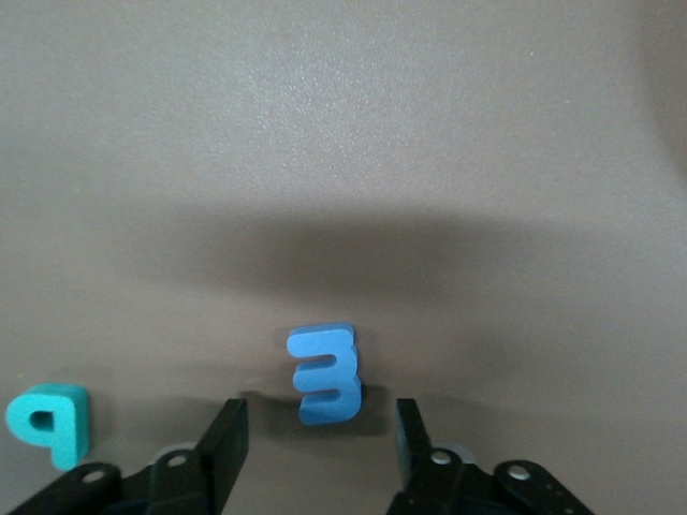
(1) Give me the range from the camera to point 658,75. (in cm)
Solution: Approximately 14 centimeters.
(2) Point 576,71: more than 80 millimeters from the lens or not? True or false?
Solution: True.
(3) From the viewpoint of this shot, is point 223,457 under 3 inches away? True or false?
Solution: False.
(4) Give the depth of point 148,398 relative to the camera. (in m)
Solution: Approximately 0.16 meters.
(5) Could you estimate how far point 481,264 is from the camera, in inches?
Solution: Approximately 6 inches.
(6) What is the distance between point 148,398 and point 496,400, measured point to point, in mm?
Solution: Approximately 135 millimeters.
